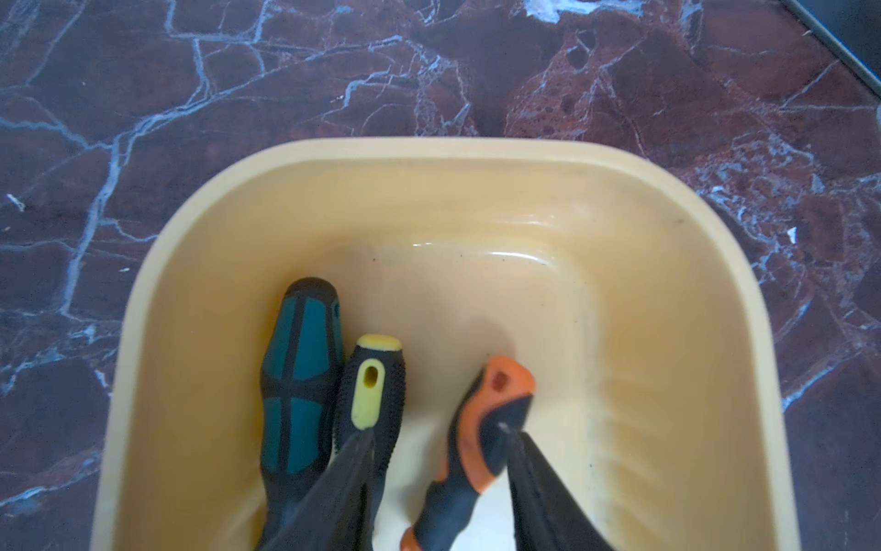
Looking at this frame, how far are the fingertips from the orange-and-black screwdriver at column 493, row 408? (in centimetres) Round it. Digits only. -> 3
